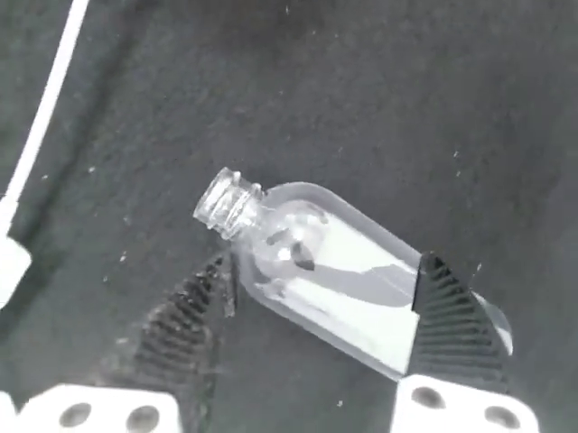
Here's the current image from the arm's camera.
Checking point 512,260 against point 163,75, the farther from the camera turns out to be point 512,260.
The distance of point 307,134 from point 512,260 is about 9.8 cm.
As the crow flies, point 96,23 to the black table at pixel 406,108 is 10.8 cm.
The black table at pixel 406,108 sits 14.9 cm from the camera.
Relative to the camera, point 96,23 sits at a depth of 13.0 cm.
